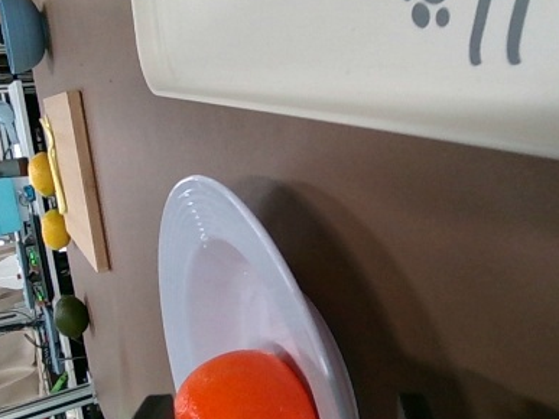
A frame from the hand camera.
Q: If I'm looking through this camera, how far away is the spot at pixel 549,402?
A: About 13.8cm from the camera.
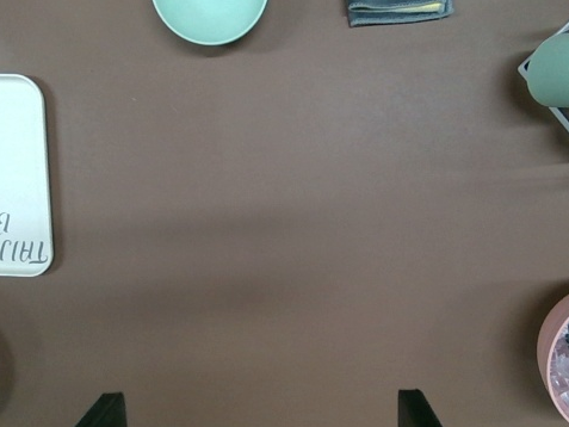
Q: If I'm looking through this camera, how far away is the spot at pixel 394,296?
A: About 60.5cm from the camera.
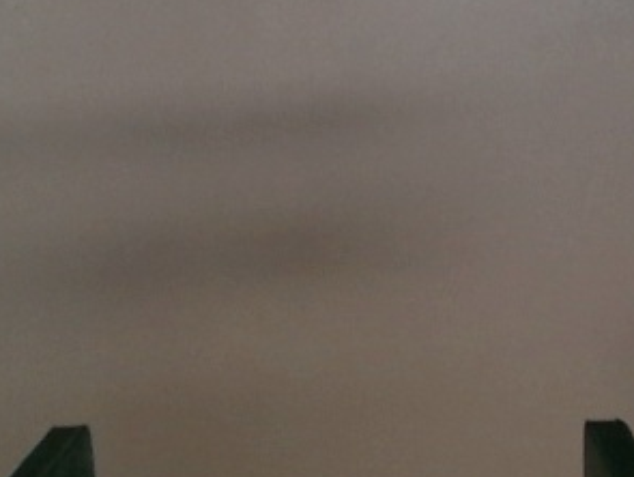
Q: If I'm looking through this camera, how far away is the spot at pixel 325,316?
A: About 62.9cm from the camera.
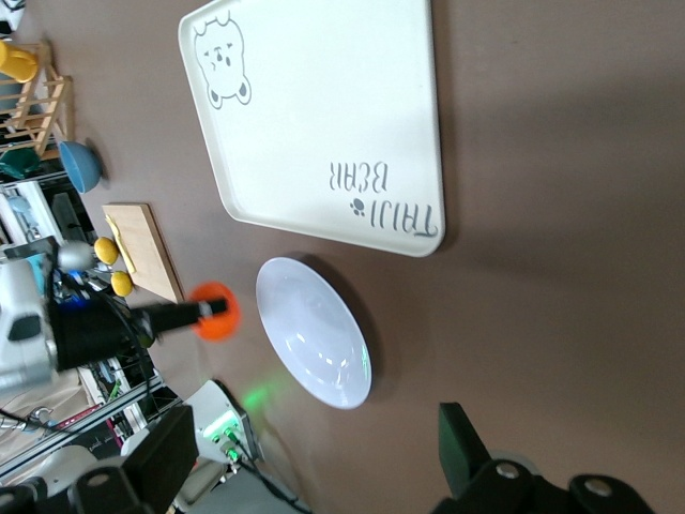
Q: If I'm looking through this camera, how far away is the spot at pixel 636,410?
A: About 30.4cm from the camera.
